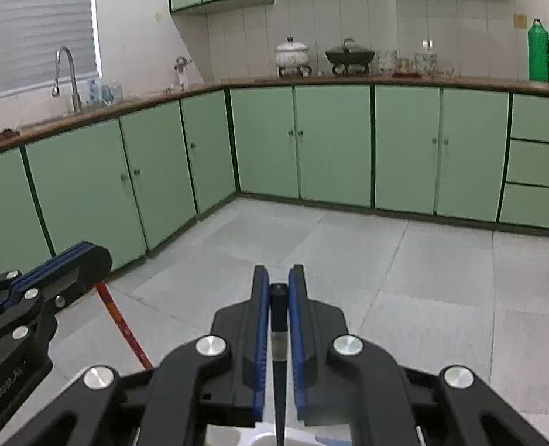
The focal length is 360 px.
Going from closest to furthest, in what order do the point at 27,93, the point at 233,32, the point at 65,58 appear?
1. the point at 27,93
2. the point at 65,58
3. the point at 233,32

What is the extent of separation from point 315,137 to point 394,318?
3.805ft

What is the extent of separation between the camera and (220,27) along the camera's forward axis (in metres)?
2.58

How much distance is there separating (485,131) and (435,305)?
904 millimetres

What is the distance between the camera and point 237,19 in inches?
97.50

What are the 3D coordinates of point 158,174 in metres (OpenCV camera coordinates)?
(-0.601, -0.245, 1.775)

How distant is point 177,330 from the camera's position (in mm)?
1308

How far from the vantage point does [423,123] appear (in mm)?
1671

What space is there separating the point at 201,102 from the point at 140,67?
24.34 inches

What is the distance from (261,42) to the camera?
2.47 m

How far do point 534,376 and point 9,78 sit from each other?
8.643ft

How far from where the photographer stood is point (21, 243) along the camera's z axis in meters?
1.19

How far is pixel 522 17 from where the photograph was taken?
151.6 centimetres

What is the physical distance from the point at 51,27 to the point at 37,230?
1209 mm

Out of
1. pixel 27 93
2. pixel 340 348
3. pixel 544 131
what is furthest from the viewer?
pixel 27 93

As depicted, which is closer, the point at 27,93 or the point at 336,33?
the point at 27,93

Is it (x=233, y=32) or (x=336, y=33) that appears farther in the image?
(x=233, y=32)

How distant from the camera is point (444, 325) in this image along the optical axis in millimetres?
1177

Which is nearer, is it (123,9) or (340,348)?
(340,348)

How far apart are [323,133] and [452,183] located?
0.77 meters

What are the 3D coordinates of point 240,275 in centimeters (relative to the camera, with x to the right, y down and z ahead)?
(-15.3, 24.0, 162.7)

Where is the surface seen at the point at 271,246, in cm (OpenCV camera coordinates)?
(-1.3, 12.2, 184.3)

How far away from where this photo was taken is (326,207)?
221.3 centimetres
